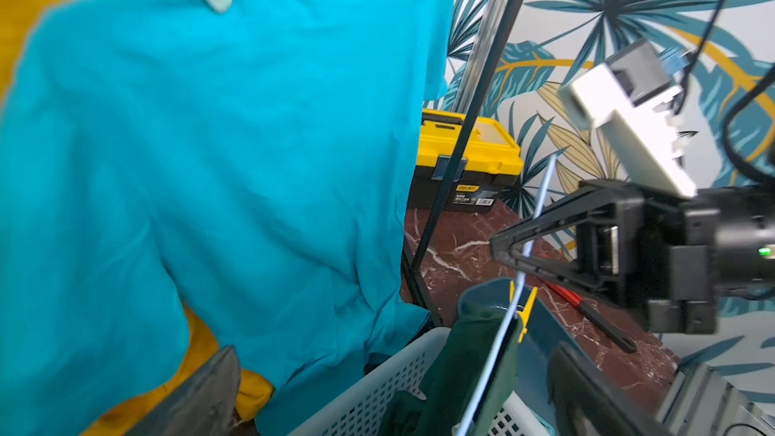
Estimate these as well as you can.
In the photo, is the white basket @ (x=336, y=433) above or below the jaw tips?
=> below
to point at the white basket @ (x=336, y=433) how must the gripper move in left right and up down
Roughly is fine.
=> left 58 millimetres, down 274 millimetres
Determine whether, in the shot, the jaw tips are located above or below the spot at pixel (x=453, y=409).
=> above
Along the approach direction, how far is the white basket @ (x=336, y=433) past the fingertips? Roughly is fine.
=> 112 millimetres
